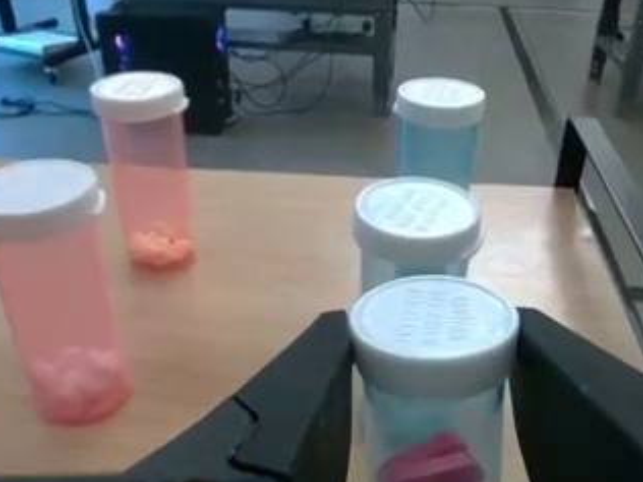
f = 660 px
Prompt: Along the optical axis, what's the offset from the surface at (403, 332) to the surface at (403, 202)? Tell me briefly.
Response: The surface at (403, 202) is farther by 3.8 centimeters.

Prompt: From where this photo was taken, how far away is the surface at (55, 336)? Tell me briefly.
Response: I'd estimate 15.8 centimeters.

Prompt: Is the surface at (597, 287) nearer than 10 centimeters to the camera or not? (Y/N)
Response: N

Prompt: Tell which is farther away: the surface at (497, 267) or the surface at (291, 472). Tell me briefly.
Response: I think the surface at (497, 267).

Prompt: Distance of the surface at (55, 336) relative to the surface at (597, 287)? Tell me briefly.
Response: Somewhere around 16.4 centimeters.

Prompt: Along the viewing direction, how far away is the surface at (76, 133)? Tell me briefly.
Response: 286.2 centimeters from the camera.

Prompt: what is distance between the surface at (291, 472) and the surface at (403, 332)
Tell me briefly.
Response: About 4.1 centimeters, straight-line.

